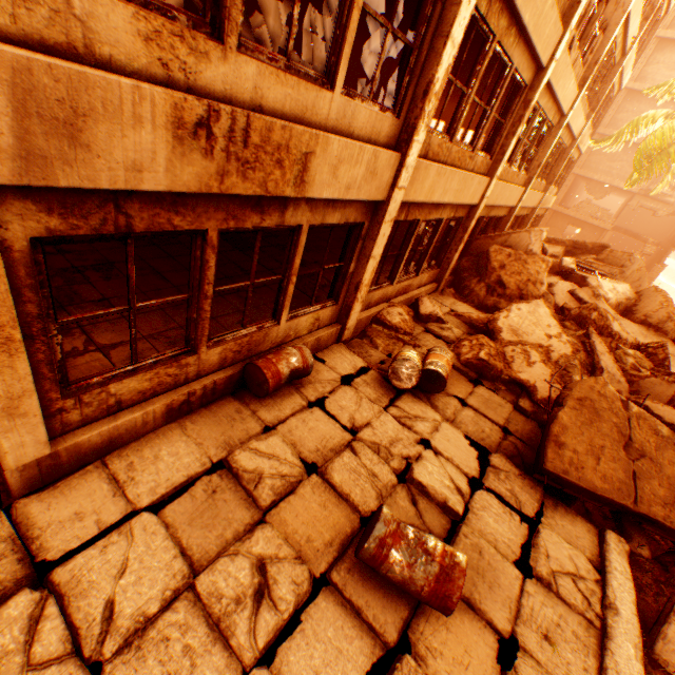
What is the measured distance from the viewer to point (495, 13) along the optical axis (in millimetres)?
5102

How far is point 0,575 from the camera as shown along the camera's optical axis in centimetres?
273

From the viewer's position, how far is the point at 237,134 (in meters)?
2.89

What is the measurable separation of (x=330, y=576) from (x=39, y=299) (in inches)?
136

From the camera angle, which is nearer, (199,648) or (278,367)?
(199,648)

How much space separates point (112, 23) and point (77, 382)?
111 inches

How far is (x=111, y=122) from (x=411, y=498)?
4.73 meters

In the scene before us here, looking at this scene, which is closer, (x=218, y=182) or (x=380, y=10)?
(x=218, y=182)

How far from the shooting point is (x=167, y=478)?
11.8 feet

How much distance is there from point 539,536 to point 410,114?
19.4ft

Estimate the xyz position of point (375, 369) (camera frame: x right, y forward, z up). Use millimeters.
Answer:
(764, 6695, -638)

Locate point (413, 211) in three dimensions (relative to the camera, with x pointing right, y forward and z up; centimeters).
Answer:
(150, 663, 248)

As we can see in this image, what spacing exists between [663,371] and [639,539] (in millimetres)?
4739

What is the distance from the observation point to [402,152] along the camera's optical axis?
4.98 metres

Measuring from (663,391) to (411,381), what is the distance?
5785 mm

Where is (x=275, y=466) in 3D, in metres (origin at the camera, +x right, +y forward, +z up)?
(-0.73, 4.01, -1.54)

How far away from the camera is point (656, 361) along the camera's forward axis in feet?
29.0

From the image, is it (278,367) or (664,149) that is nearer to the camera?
(278,367)

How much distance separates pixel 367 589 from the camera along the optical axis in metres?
3.25

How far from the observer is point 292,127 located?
129 inches

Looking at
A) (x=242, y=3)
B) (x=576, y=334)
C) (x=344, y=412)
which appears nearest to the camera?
(x=242, y=3)

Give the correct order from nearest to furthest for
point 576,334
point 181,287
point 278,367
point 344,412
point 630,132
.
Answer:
point 278,367, point 344,412, point 181,287, point 576,334, point 630,132

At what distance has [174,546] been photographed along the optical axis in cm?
311
